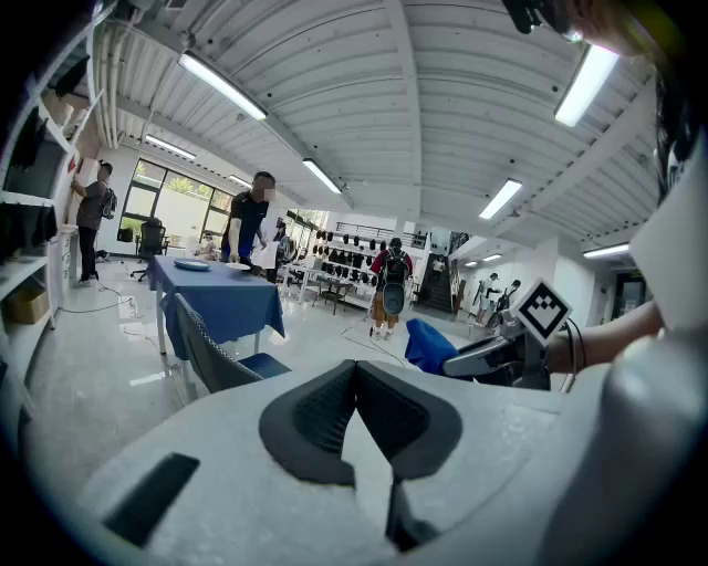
I'd like the distance from the camera to the table at (227,295).
Relative to the camera, the table at (227,295) sits at a depth of 28.4 in.

I'd like the distance from the camera to the surface at (496,203).
Relative to the camera, the surface at (496,203) sits at a depth of 80.8 in.

I'd like the distance from the camera to the cloth at (430,346).
Relative to the camera, the cloth at (430,346) sits at a depth of 8.7 in.

I'd like the distance from the camera to the surface at (396,411).
Relative to the camera, the surface at (396,411) sits at a depth of 2.7 in.

I'd like the distance from the camera to the surface at (294,347).
Relative to the camera, the surface at (294,347) sits at a depth of 69.5 in.

I'd like the distance from the camera to the surface at (230,308).
Relative to the camera, the surface at (230,308) sits at a depth of 29.7 in.

Estimate depth: the surface at (350,145).
Seen from the camera, the surface at (350,145) lies at a depth of 91.9 in.

Figure out whether the surface at (399,383) or the surface at (250,304) is nearer the camera.
When the surface at (250,304) and the surface at (399,383) are compared by distance to the camera, the closer is the surface at (399,383).

